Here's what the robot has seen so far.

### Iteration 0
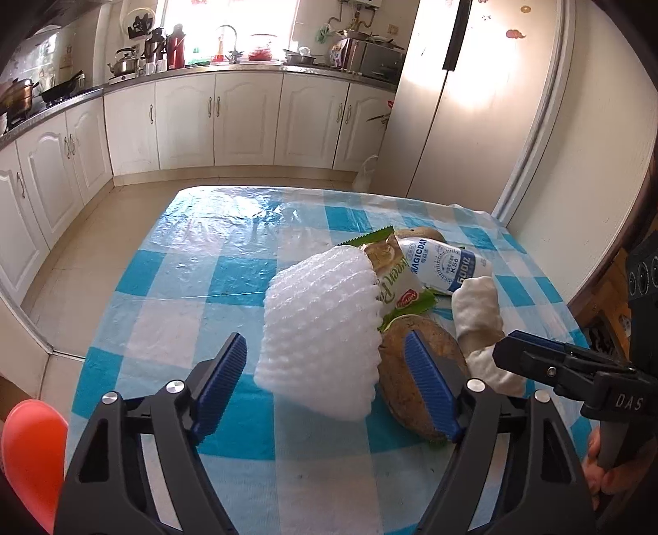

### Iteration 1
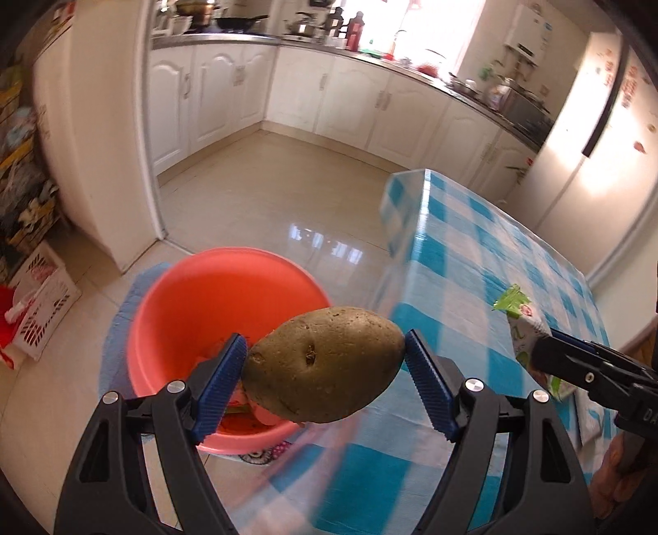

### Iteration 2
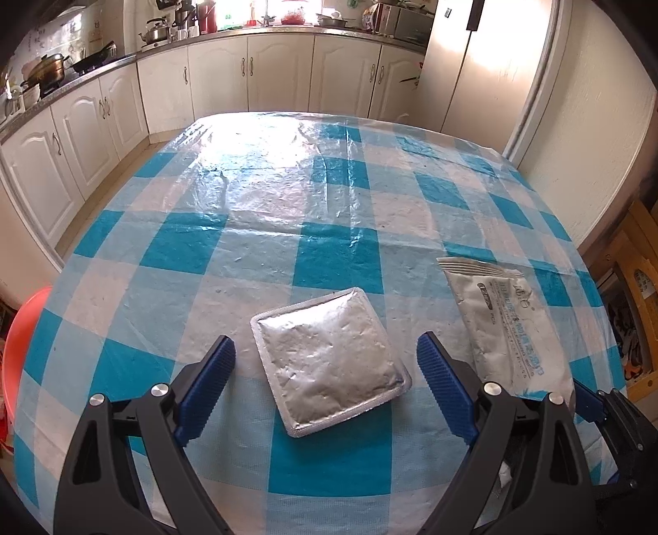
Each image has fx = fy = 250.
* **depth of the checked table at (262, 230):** 17.3 centimetres
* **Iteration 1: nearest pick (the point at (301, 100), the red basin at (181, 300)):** the red basin at (181, 300)
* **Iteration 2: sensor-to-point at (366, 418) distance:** 10.3 centimetres
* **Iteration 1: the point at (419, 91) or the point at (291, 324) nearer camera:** the point at (291, 324)
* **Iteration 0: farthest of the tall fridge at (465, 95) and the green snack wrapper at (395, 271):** the tall fridge
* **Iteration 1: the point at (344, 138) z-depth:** 164.6 centimetres
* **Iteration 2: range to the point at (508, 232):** 21.6 centimetres
